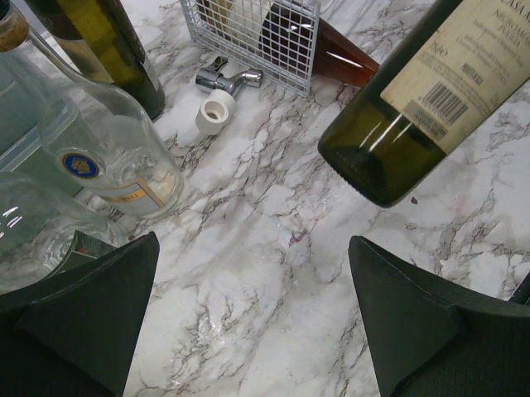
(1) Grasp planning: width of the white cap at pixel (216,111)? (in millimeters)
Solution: 36
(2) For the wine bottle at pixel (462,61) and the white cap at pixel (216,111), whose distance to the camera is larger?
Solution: white cap
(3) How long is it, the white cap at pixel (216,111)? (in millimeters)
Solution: 58
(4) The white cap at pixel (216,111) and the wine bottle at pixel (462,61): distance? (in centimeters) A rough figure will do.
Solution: 28
